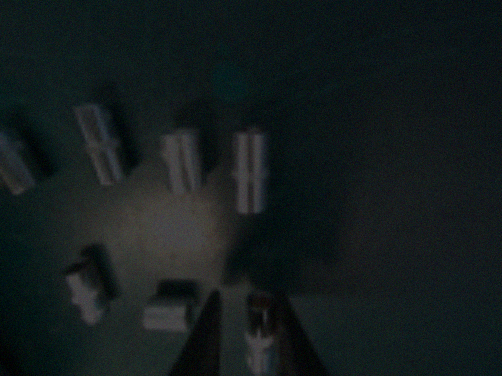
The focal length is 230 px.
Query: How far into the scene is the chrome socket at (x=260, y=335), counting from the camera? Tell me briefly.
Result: 3.4 inches.
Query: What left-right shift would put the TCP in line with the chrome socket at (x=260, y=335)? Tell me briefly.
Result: About 0.3 inches right.
